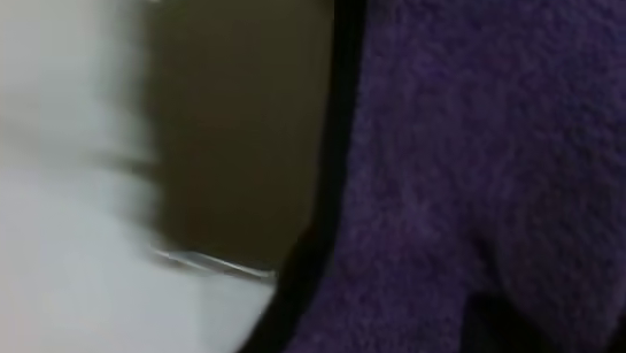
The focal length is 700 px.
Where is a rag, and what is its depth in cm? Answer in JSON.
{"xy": [469, 159], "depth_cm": 12.7}
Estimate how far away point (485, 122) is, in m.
0.12
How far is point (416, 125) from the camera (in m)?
0.13
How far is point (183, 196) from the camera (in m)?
0.16
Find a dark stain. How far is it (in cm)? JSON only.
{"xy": [233, 91], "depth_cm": 15.1}
